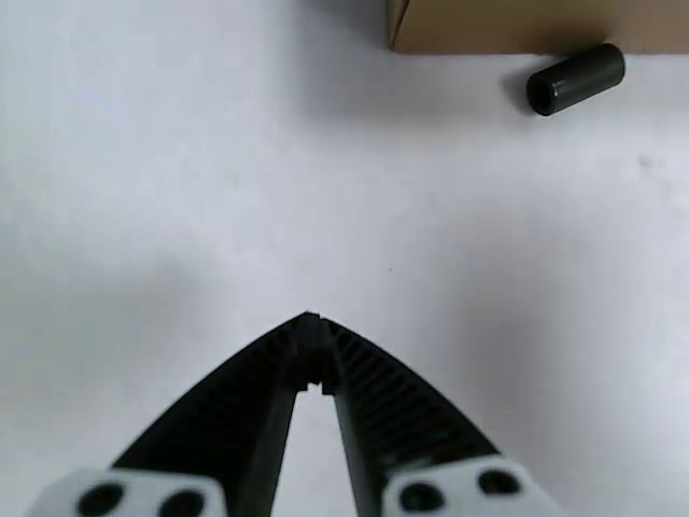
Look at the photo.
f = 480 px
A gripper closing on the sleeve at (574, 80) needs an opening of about 1.8 centimetres.
